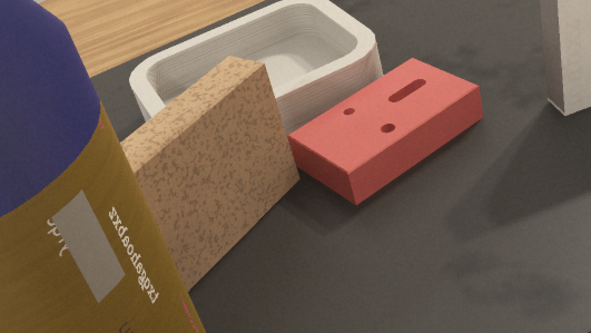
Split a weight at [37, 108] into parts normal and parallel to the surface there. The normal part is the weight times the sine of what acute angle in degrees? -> 0
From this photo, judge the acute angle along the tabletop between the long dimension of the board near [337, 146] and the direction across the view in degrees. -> 36
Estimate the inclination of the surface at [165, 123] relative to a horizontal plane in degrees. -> 0
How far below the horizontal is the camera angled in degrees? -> 36
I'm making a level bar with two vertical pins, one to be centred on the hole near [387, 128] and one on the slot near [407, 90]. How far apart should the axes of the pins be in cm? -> 2.4
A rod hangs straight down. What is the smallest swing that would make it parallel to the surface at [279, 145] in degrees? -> 0
